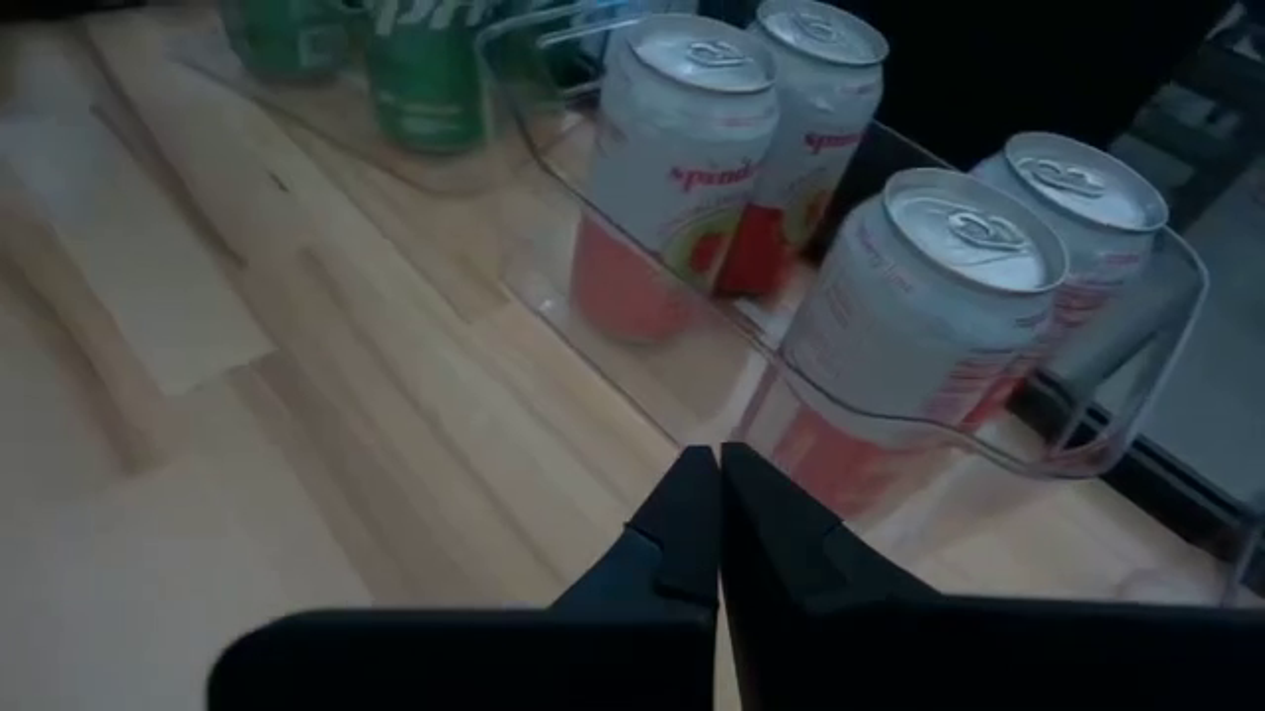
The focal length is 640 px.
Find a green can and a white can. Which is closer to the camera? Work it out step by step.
Green can: at (287, 32), depth ≈ 36.2 cm
White can: at (686, 119), depth ≈ 22.1 cm
Comparison: 22.1 < 36.2
Closer: white can
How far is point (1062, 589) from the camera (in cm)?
25.8
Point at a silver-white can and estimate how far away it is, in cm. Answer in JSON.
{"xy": [929, 305], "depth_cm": 18.2}
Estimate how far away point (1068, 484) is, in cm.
29.4
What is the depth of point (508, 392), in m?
0.269
